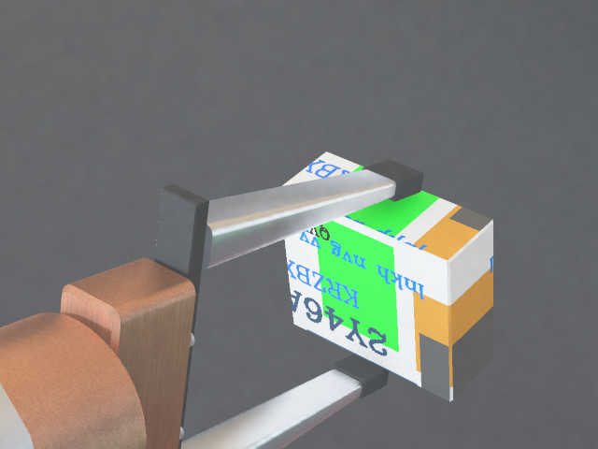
The distance from the camera to the box @ 398,284 comes out to 0.53 m.
Relative to the camera, the point at 118,426 sits at a depth of 0.41 m.
The box @ 398,284 lies at a distance from the point at 544,153 of about 1.24 m.
